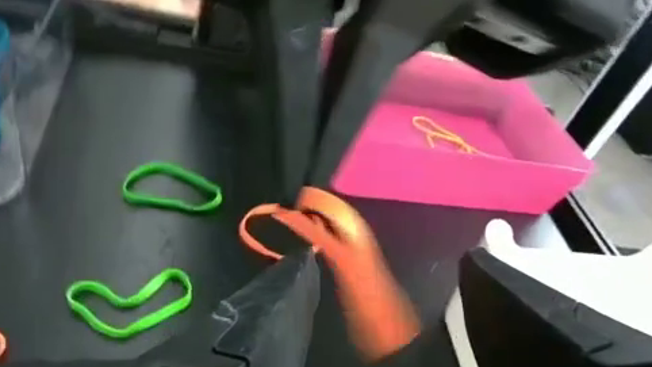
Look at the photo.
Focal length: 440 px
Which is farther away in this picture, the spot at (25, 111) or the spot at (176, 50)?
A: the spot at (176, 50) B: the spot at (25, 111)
A: the spot at (176, 50)

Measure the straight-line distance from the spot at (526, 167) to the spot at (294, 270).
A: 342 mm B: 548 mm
A: 342 mm

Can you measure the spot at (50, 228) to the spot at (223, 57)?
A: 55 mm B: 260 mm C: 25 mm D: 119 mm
B: 260 mm

